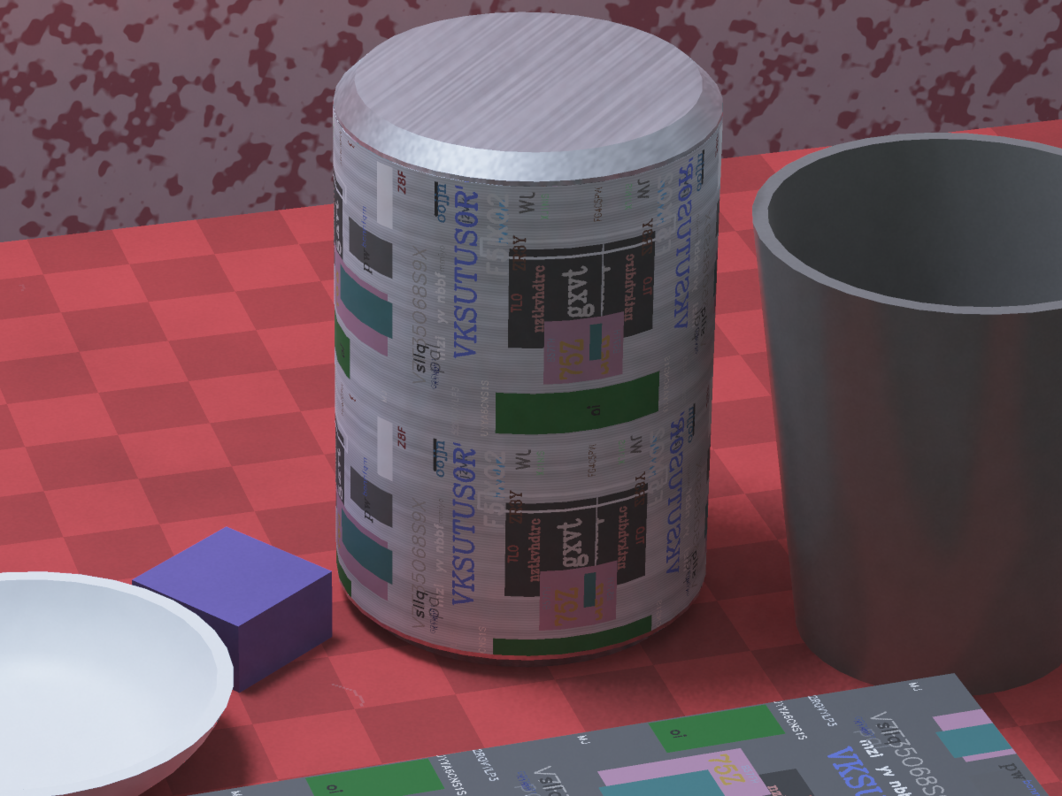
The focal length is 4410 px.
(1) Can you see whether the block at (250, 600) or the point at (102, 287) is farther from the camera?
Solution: The point at (102, 287)
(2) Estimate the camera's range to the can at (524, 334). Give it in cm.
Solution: 81.9 cm
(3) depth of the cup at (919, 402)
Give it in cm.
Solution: 81.1 cm
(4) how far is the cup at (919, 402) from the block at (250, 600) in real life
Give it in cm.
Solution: 13.7 cm
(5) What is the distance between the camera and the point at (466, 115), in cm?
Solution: 82.0 cm
